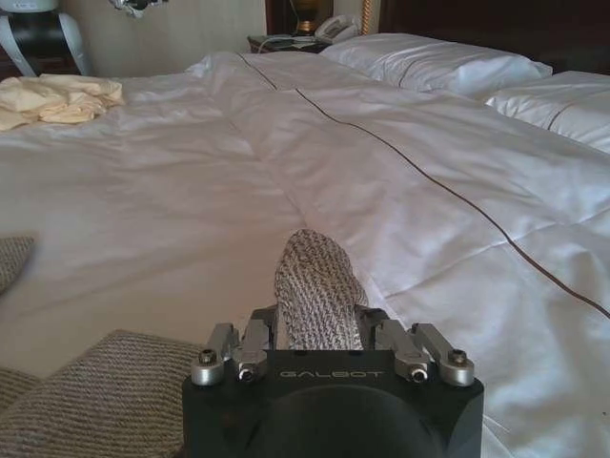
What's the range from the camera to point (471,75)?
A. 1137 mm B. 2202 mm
A
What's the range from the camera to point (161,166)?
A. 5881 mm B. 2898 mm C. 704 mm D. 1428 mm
C
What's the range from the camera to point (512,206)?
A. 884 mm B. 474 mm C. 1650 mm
B
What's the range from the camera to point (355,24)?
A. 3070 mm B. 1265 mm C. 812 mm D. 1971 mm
D
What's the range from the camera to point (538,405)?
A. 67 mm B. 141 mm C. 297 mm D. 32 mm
C
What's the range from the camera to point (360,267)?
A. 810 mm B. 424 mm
B
